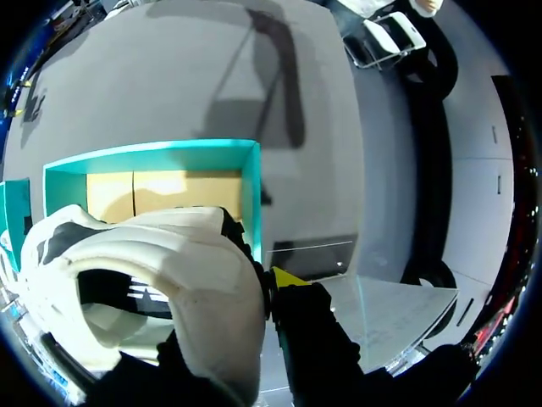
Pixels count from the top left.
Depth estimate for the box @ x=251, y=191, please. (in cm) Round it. approx. 20 cm
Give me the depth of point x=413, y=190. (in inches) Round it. approx. 55 in
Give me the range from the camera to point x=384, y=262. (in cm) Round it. approx. 138 cm
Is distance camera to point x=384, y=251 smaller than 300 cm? yep
